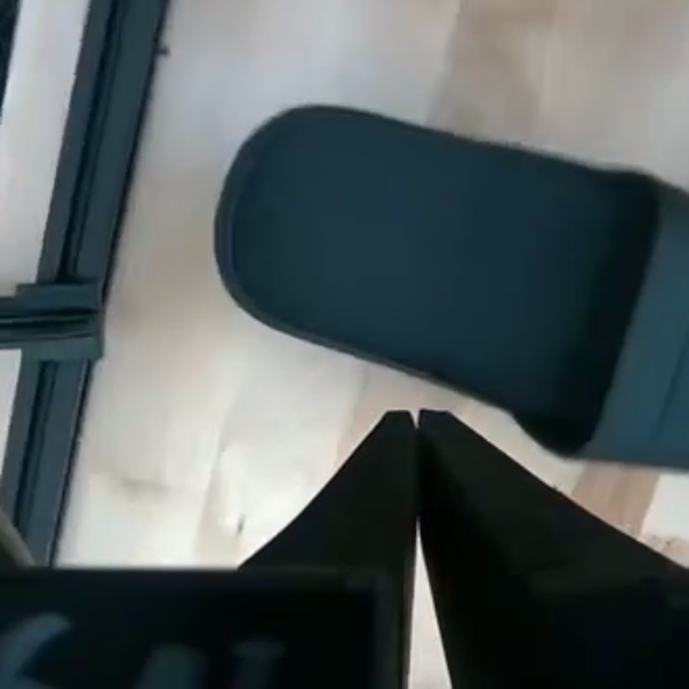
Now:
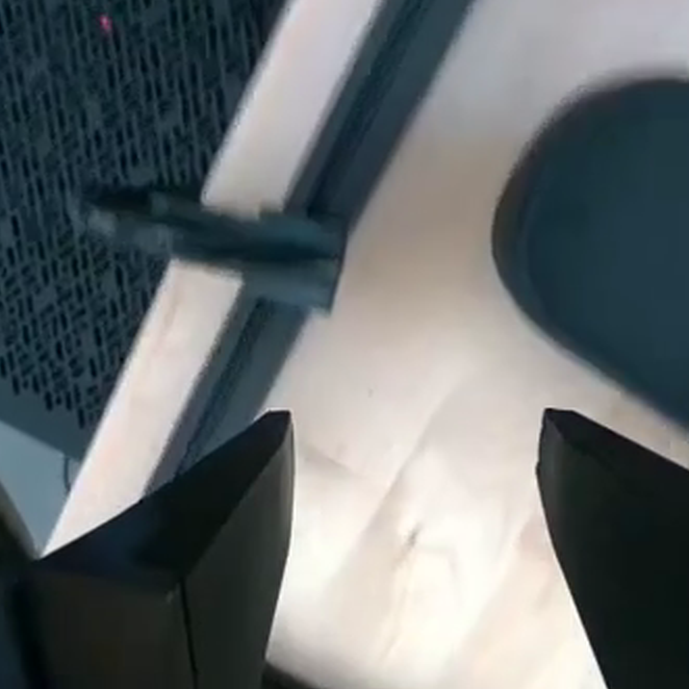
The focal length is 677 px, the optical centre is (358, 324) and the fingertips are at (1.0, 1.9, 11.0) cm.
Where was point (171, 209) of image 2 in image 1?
out of view
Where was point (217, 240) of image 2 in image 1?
out of view
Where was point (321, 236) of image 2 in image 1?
[80, 295]
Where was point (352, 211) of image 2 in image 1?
[102, 270]
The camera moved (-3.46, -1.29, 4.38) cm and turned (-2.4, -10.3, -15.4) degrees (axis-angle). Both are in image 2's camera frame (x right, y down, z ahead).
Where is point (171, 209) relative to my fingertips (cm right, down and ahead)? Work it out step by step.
In image 1: out of view, so can't triangulate
Depth ≈ 18.5 cm
Right of the camera = (x − centre x) × depth / focal length = (171 − 358) × 18.5 / 677 = -5.1 cm
Down from the camera = (y − centre y) × depth / focal length = (209 − 324) × 18.5 / 677 = -3.1 cm
From the fingertips = (right, down, depth) − fingertips = (-5.1, -3.1, 18.5) − (1.0, 1.9, 11.0) = (-6.1, -5.0, 7.5) cm
Between the fingers? no
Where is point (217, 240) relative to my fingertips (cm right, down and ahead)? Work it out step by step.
In image 1: out of view, so can't triangulate
Depth ≈ 18.5 cm
Right of the camera = (x − centre x) × depth / focal length = (217 − 358) × 18.5 / 677 = -3.9 cm
Down from the camera = (y − centre y) × depth / focal length = (240 − 324) × 18.5 / 677 = -2.3 cm
From the fingertips = (right, down, depth) − fingertips = (-3.9, -2.3, 18.5) − (1.0, 1.9, 11.0) = (-4.9, -4.2, 7.5) cm
Between the fingers? no
